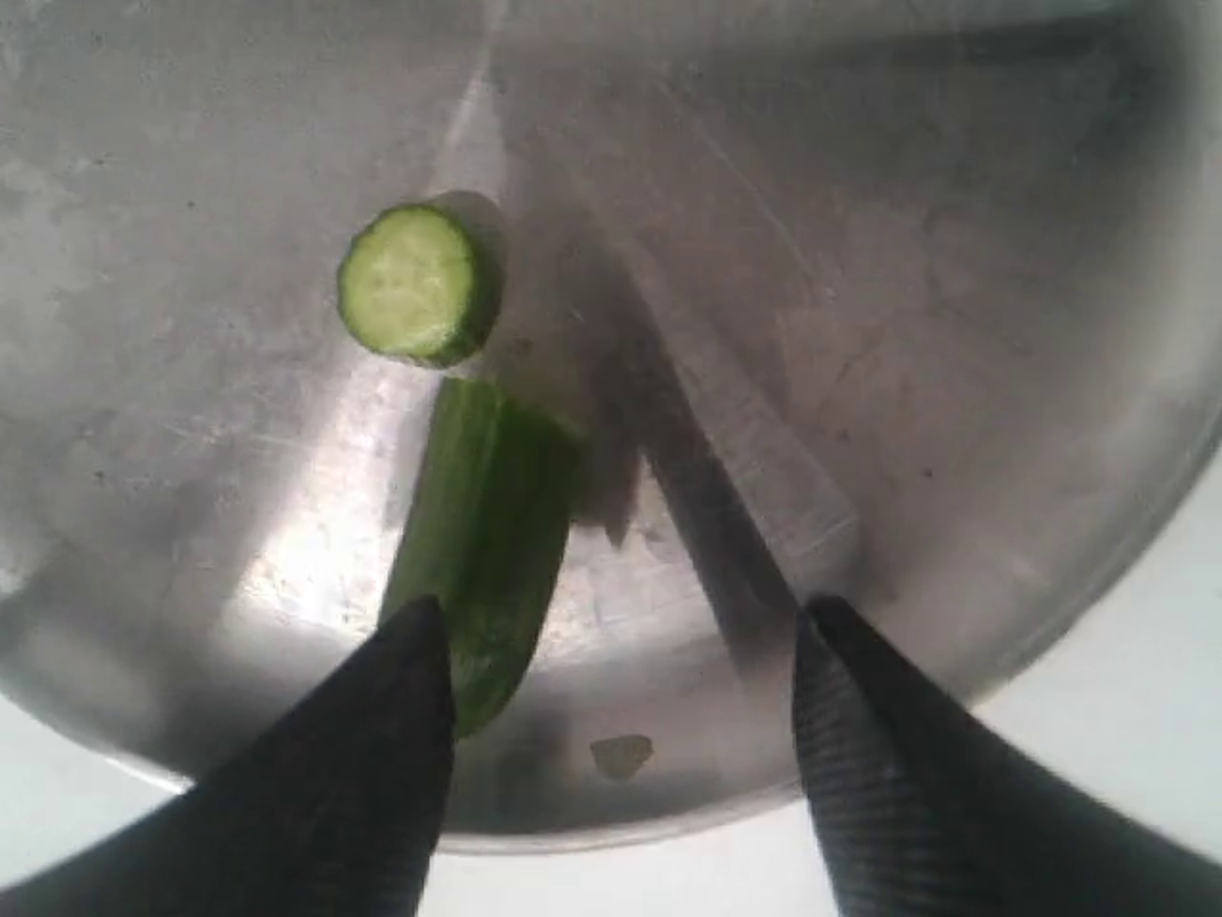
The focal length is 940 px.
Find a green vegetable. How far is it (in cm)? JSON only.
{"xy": [485, 533], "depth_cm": 13.3}
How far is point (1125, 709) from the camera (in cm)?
16.1
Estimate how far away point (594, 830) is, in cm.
15.5
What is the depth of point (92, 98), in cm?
16.0
